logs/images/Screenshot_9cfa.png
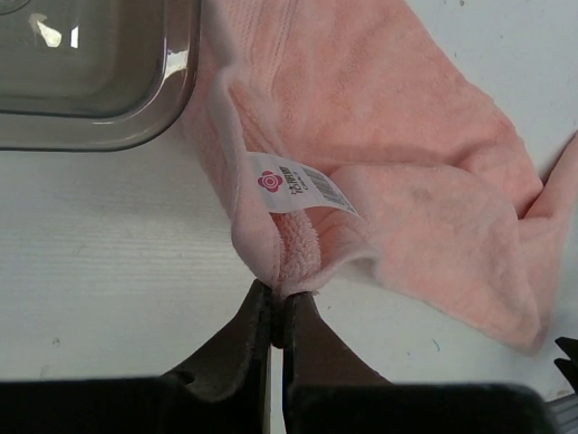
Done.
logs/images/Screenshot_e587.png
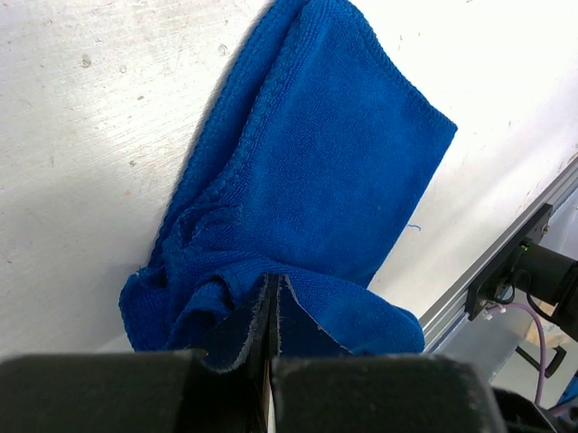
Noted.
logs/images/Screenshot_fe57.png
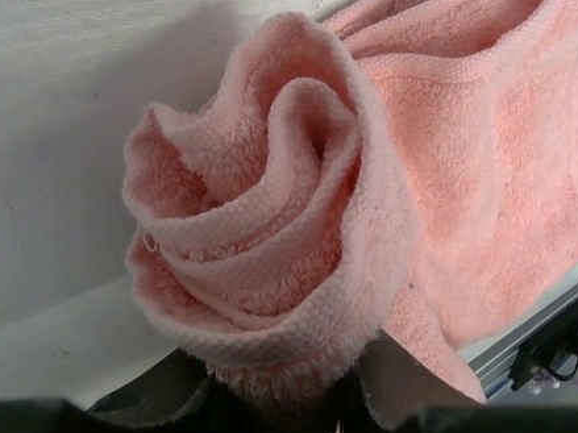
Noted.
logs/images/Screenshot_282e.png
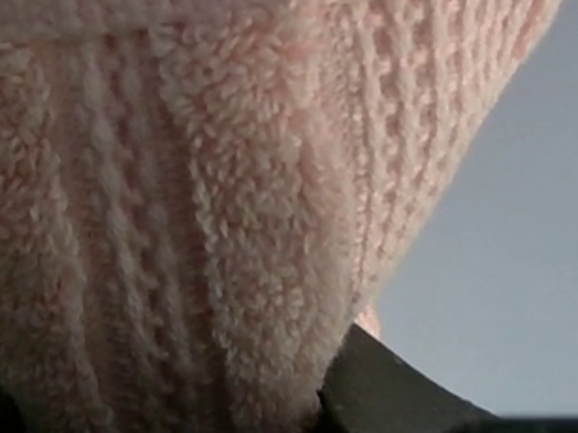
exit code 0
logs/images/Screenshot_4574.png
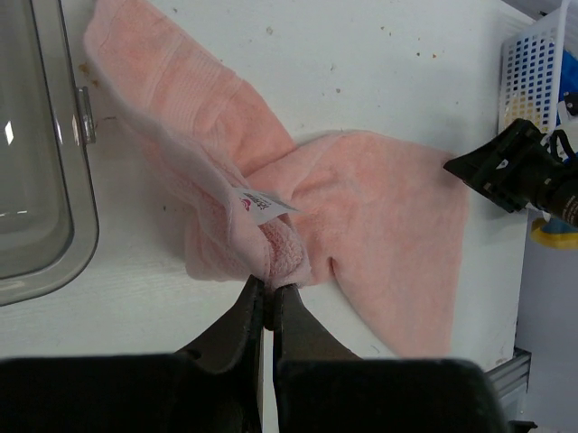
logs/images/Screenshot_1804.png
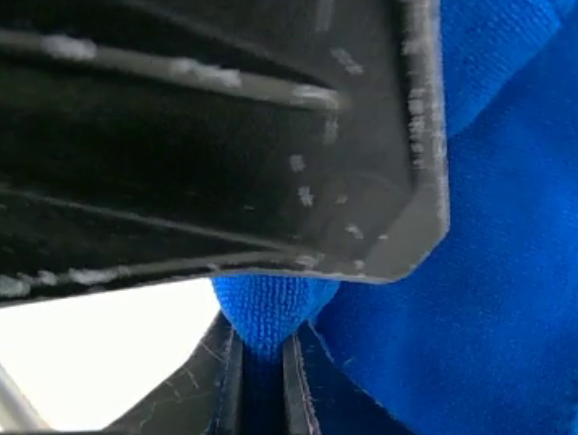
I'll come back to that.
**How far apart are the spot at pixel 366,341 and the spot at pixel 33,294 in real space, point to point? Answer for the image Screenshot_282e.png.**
approximately 4.9 cm

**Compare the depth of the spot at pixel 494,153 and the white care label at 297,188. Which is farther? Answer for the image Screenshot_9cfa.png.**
the spot at pixel 494,153

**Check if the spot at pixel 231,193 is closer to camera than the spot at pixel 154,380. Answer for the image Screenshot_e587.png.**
no

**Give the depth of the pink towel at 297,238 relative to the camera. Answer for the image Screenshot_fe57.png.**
approximately 8.8 cm

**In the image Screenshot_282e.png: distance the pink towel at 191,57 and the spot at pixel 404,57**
approximately 1.8 cm

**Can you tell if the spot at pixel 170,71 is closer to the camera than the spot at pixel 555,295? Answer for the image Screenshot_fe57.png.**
yes

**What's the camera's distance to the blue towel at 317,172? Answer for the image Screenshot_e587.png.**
approximately 16.7 cm

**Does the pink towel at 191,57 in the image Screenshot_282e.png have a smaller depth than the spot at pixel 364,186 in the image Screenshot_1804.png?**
yes

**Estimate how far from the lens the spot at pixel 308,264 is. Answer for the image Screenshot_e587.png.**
approximately 18.4 cm

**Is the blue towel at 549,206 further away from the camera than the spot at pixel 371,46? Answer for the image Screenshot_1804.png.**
yes

